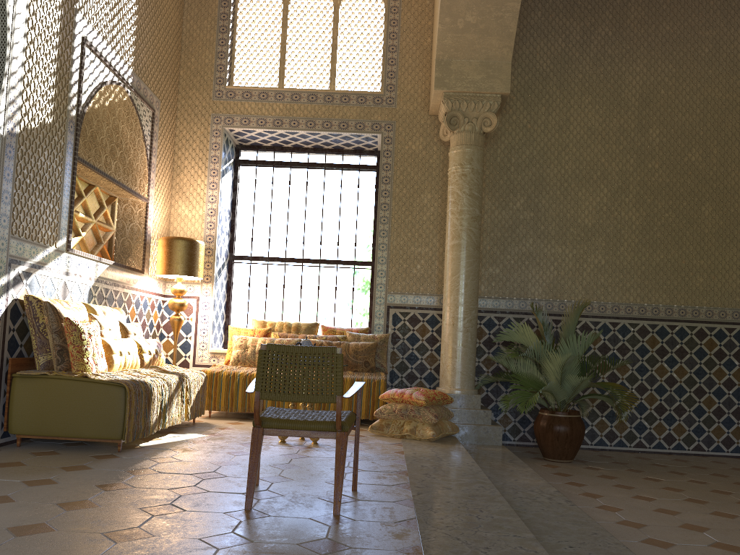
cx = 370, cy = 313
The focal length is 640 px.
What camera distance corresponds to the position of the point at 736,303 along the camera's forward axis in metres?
11.0

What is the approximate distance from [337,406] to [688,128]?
9.55 metres

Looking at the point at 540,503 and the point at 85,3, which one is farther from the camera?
the point at 85,3

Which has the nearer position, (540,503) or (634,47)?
(540,503)

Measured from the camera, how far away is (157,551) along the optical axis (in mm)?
3628

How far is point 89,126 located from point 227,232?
404 cm

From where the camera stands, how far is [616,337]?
11036 millimetres

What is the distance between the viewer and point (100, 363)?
22.9 ft

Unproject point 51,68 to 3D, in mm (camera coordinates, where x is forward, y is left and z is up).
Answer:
(7213, 3588, 2761)

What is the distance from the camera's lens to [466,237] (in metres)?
10.3

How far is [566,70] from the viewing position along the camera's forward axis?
11.3 meters

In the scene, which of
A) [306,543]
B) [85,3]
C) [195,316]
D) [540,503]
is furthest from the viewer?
[195,316]

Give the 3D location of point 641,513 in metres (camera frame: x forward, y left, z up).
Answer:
(6.63, -2.81, -2.08)

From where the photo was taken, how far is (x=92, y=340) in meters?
6.93

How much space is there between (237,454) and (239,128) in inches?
263

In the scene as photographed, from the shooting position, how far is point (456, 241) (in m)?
10.3

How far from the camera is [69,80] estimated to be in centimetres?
761

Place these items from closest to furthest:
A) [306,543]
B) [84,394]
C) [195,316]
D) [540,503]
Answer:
[306,543]
[540,503]
[84,394]
[195,316]

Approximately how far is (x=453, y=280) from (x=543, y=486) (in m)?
4.20

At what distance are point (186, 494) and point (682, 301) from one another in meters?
9.28

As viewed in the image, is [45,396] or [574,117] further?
[574,117]

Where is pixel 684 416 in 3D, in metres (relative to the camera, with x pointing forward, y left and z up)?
(10.94, -5.38, -1.77)

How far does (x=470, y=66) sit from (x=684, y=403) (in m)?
6.71
